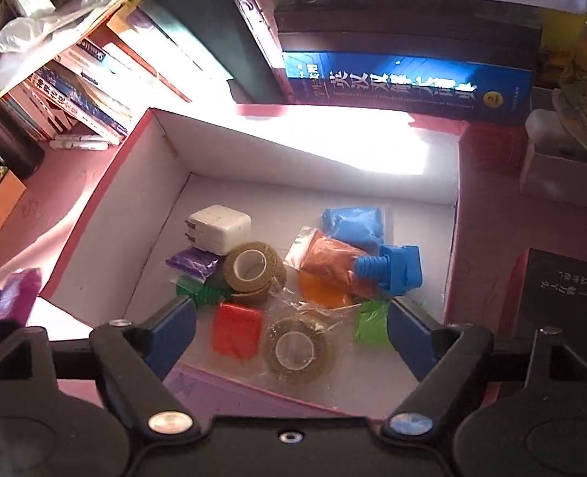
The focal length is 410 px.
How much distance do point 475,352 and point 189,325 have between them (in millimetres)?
88

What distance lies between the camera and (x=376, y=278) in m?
0.30

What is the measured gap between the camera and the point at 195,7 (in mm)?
323

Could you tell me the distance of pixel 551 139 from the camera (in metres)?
0.27

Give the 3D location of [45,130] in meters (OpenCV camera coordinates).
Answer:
(-0.398, -0.168, 0.546)

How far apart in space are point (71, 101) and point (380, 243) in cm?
42.4

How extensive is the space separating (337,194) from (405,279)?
0.12m

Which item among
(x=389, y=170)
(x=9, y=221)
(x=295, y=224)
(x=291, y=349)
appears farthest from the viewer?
(x=9, y=221)

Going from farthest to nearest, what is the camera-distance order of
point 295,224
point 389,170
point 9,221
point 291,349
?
point 9,221 > point 295,224 > point 389,170 > point 291,349

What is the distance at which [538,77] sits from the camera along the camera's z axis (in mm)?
334

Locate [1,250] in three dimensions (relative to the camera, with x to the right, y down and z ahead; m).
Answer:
(-0.406, 0.024, 0.460)

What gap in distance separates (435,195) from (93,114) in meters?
0.42

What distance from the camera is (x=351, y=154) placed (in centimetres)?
31.8

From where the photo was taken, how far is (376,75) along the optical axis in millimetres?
308

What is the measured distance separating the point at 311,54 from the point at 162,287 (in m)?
0.25

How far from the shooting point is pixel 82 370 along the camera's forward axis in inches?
3.06

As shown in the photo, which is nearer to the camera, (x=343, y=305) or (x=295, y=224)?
(x=343, y=305)

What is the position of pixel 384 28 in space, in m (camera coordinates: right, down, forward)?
(0.069, -0.157, 0.271)

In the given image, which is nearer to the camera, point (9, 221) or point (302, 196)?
point (302, 196)

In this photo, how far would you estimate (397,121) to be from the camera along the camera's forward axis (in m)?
0.27

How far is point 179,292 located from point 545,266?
28.5 centimetres

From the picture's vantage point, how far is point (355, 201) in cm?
36.2

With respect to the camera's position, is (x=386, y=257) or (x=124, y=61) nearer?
(x=386, y=257)
